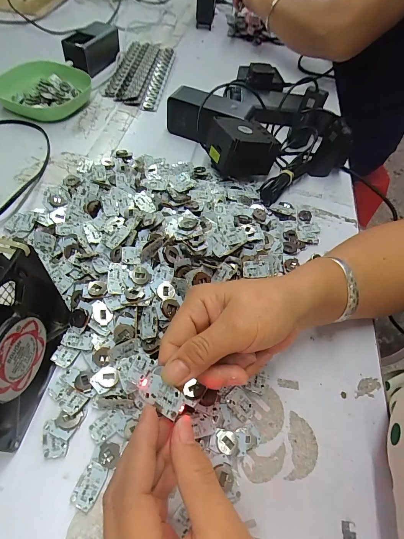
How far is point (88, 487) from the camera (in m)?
0.210
